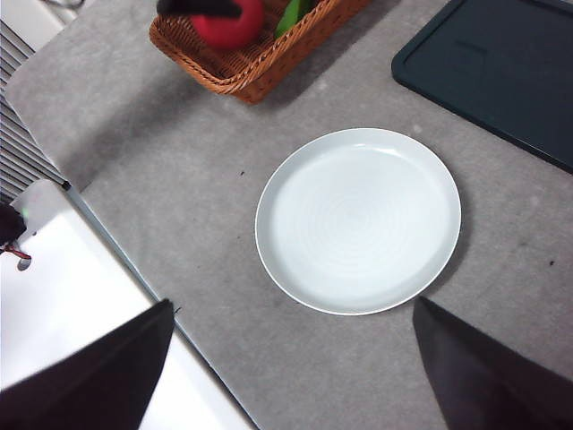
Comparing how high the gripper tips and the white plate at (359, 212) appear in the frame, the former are lower.
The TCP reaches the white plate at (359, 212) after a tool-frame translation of 62mm right, 65mm down and 251mm forward.
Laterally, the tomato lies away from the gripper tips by 81mm left.
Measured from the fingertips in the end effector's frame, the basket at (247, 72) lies 48mm left, 57mm up and 344mm forward.
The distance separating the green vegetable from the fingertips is 433mm.
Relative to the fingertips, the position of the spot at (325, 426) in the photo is lower.
